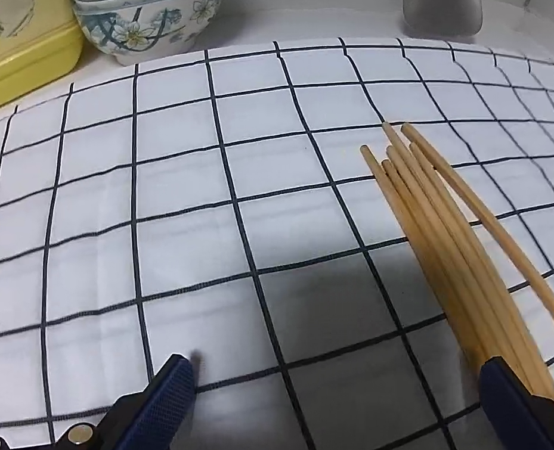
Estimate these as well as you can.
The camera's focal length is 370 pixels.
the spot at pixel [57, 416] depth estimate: 10 cm
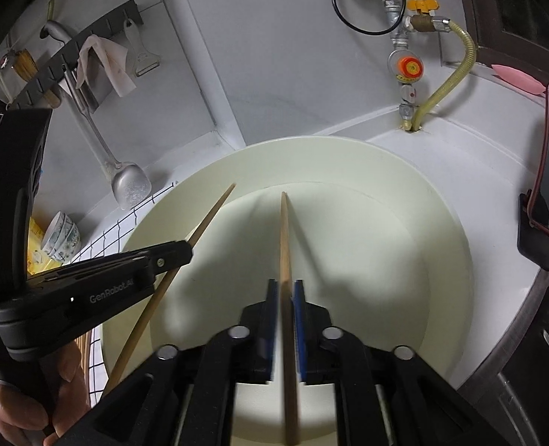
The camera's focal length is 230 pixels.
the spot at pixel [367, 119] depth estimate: 32 cm
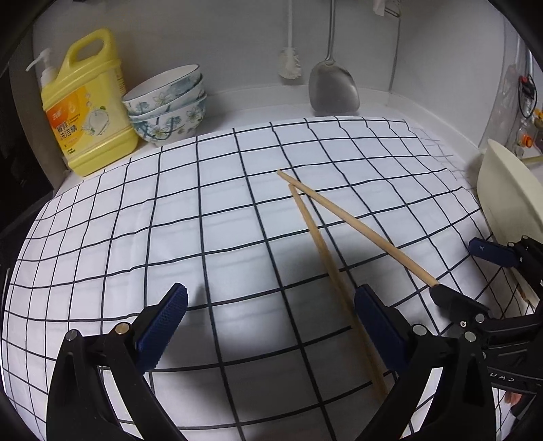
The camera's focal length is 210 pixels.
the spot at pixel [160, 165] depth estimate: 20 cm
